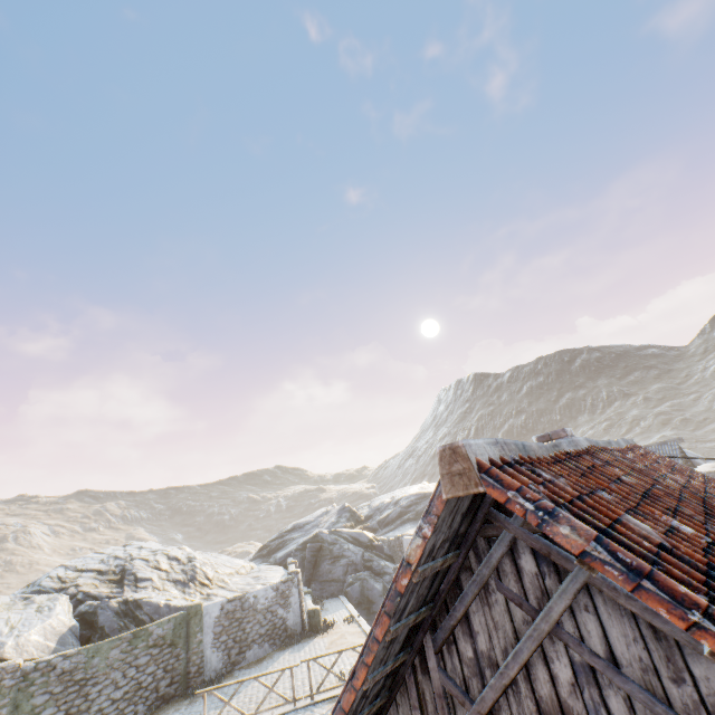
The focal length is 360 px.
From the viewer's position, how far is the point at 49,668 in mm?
12891

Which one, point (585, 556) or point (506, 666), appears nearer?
point (585, 556)

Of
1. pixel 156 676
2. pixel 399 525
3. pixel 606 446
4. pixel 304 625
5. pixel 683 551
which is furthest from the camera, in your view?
pixel 399 525

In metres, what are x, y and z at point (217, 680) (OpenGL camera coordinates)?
(-6.14, -14.16, -15.65)

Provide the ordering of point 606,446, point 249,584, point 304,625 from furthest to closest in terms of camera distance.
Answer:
point 249,584
point 304,625
point 606,446

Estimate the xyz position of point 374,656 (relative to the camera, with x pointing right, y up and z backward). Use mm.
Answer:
(123, -2119, -2535)

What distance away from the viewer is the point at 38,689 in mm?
12516

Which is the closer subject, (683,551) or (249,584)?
(683,551)

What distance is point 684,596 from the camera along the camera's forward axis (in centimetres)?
154

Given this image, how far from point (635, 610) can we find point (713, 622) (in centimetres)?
76

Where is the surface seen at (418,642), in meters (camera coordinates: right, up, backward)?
(0.50, -2.36, -2.95)

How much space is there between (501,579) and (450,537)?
486mm

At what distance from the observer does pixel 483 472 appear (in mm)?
2191

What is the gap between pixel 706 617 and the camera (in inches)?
58.0

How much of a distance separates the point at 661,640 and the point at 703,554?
575mm

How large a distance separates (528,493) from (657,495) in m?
2.29

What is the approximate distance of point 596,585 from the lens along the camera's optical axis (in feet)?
7.29

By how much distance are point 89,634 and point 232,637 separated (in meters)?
6.39

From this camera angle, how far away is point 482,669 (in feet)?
8.61

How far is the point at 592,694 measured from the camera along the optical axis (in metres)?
2.18

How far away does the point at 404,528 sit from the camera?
36125 mm

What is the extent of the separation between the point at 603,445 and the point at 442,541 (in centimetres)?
415
